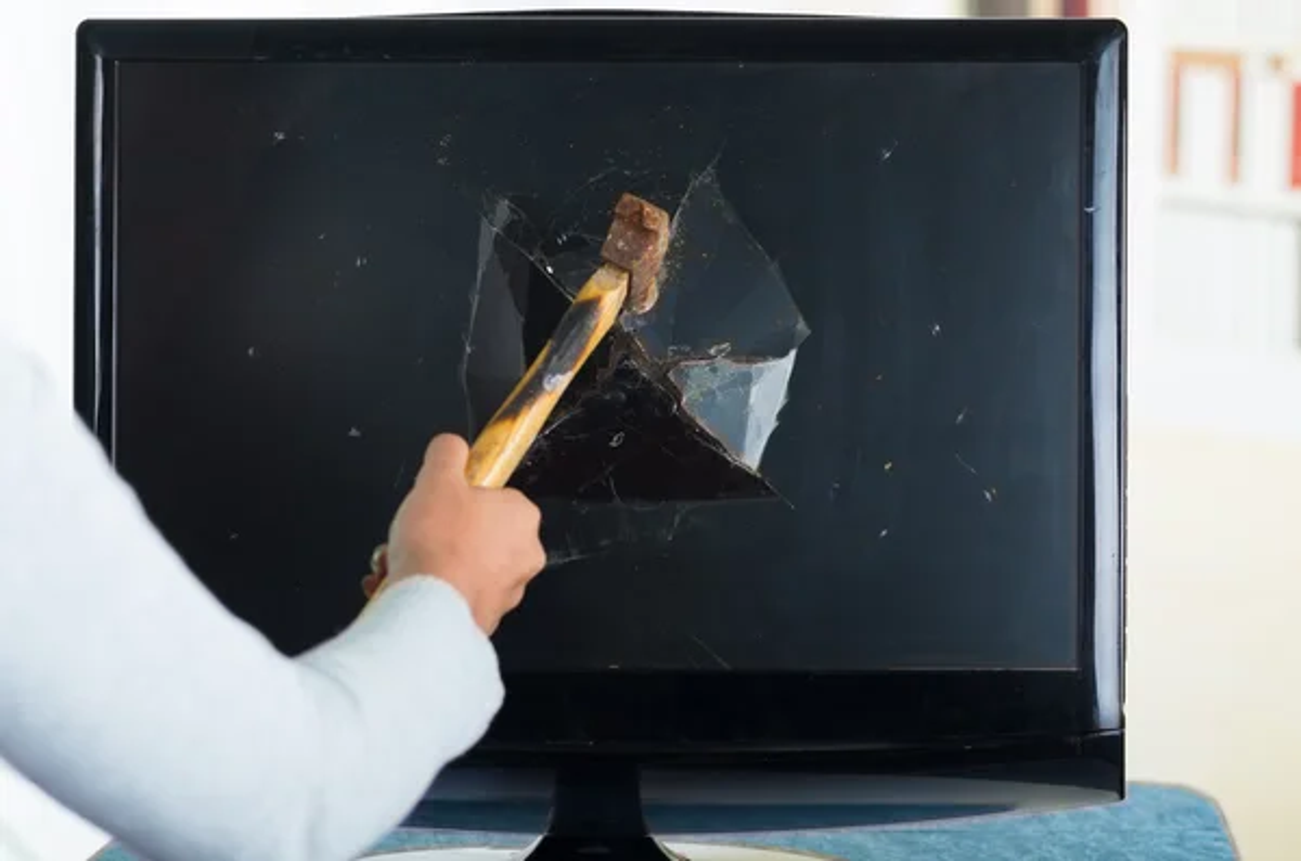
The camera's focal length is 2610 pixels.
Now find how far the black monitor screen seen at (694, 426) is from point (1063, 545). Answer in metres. 0.22
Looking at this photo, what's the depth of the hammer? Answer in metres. 1.48
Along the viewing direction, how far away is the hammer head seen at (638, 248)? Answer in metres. 1.48
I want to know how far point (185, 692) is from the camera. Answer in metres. 1.13
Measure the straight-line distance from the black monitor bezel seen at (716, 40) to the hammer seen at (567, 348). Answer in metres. 0.20
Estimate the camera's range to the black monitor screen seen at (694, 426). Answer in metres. 1.50
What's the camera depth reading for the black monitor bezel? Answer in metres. 1.49
